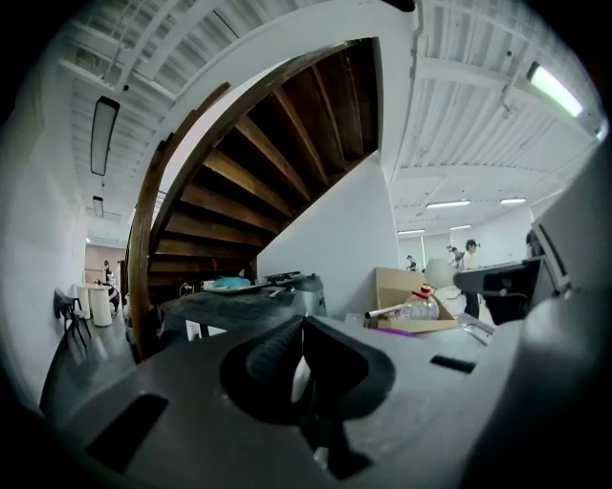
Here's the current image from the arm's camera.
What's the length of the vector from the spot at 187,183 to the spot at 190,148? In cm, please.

41.6

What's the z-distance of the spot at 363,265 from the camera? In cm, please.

144.9

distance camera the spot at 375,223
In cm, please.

145.2

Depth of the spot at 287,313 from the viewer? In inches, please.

18.8

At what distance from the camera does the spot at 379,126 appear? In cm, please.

108.5

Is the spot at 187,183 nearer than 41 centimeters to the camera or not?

no

